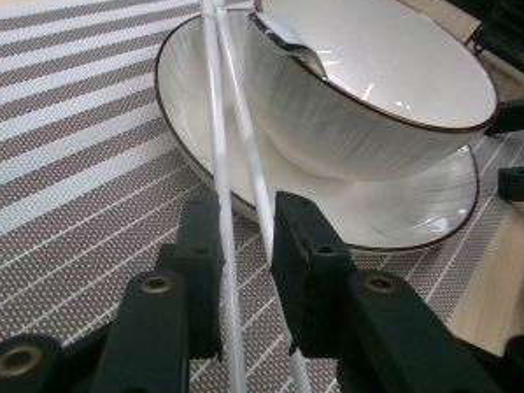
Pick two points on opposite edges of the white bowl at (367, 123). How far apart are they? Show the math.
True size ~ 11.3 cm
Edge pixels: (246, 85), (493, 85)
Size in pixels = 493 - 246 = 247 px
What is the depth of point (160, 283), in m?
0.07
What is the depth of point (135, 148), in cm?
19.3
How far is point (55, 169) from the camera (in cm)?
17.3
